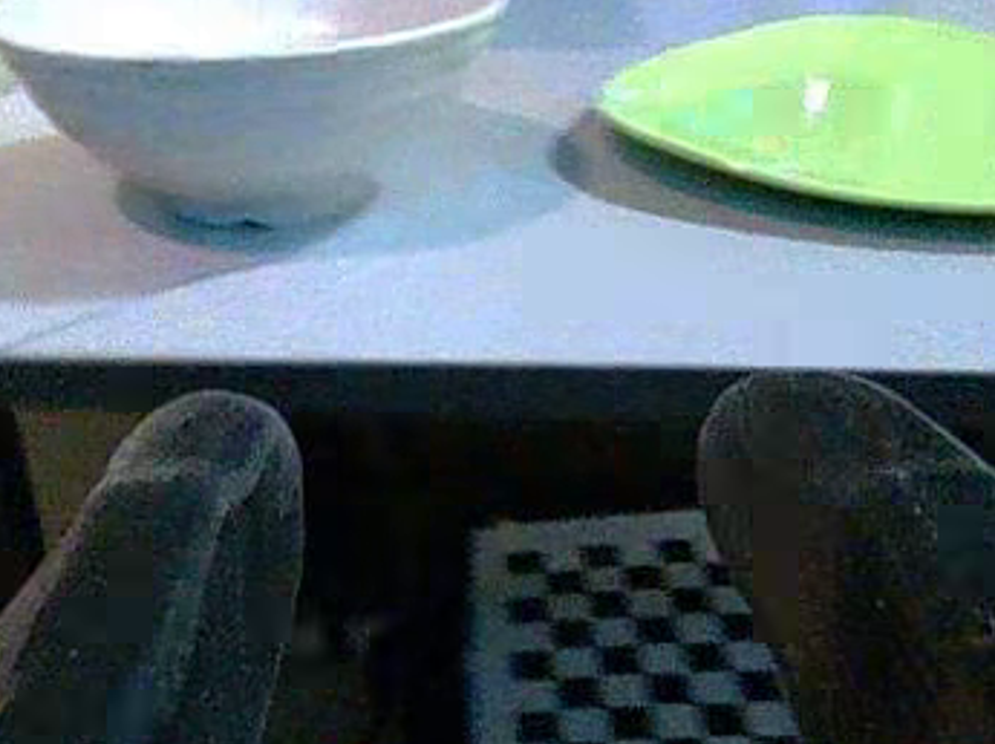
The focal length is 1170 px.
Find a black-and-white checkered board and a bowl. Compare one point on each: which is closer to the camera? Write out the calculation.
Black-and-white checkered board: at (633, 728), depth ≈ 76.5 cm
Bowl: at (246, 85), depth ≈ 30.5 cm
Depths: 30.5 < 76.5
Closer to the camera: bowl
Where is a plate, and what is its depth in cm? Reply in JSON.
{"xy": [791, 113], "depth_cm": 43.5}
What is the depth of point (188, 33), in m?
0.414
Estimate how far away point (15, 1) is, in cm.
37.9
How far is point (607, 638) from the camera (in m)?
0.848
